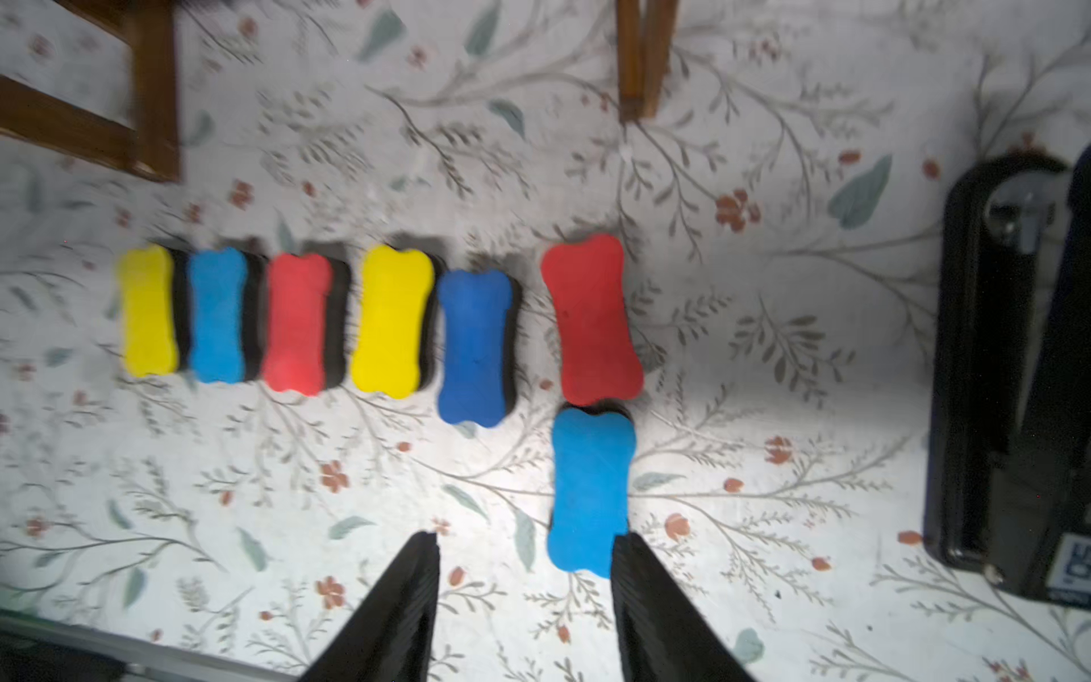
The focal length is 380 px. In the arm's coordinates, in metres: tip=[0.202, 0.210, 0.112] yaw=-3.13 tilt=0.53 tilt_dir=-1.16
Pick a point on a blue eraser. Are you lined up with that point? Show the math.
Blue eraser: at (592, 439)
Spot straight below the gripper: (570, 456)
Gap right in the image ~ 0.011 m
Gap up in the image ~ 0.008 m
Image right, in the arm's axes = (cos(yaw), sin(yaw)) = (cos(-3.13), sin(-3.13)) = (-1.000, -0.012)
Image up, in the arm's axes = (-sin(yaw), cos(yaw)) = (0.012, -1.000)
Move = gap right * image right + gap up * image up = 0.011 * (-1.000, -0.012) + 0.008 * (0.012, -1.000) = (-0.011, -0.008) m
Target = tip + move = (0.202, 0.210) + (-0.011, -0.008) = (0.191, 0.202) m
Distance to move = sqrt((-0.011)**2 + (-0.008)**2) = 0.014 m
Lined up (within 0.02 m)? 0.014 < 0.02, so yes
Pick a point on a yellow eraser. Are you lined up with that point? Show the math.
Yellow eraser: at (399, 273)
Spot straight below the gripper: (570, 456)
Gap right in the image ~ -0.085 m
Gap up in the image ~ 0.080 m
Image right, in the arm's axes = (cos(yaw), sin(yaw)) = (cos(-3.13), sin(-3.13)) = (-1.000, -0.012)
Image up, in the arm's axes = (-sin(yaw), cos(yaw)) = (0.012, -1.000)
Move = gap right * image right + gap up * image up = -0.085 * (-1.000, -0.012) + 0.080 * (0.012, -1.000) = (0.086, -0.079) m
Target = tip + move = (0.202, 0.210) + (0.086, -0.079) = (0.288, 0.131) m
Distance to move = sqrt(0.086**2 + (-0.079)**2) = 0.117 m
Lined up (within 0.02 m)? 0.117 >= 0.02, so no
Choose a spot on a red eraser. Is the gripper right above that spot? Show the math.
Red eraser: at (581, 268)
Spot straight below the gripper: (570, 456)
Gap right in the image ~ 0.006 m
Gap up in the image ~ 0.080 m
Image right, in the arm's axes = (cos(yaw), sin(yaw)) = (cos(-3.13), sin(-3.13)) = (-1.000, -0.012)
Image up, in the arm's axes = (-sin(yaw), cos(yaw)) = (0.012, -1.000)
Move = gap right * image right + gap up * image up = 0.006 * (-1.000, -0.012) + 0.080 * (0.012, -1.000) = (-0.005, -0.080) m
Target = tip + move = (0.202, 0.210) + (-0.005, -0.080) = (0.197, 0.130) m
Distance to move = sqrt((-0.005)**2 + (-0.080)**2) = 0.080 m
Lined up (within 0.02 m)? 0.080 >= 0.02, so no
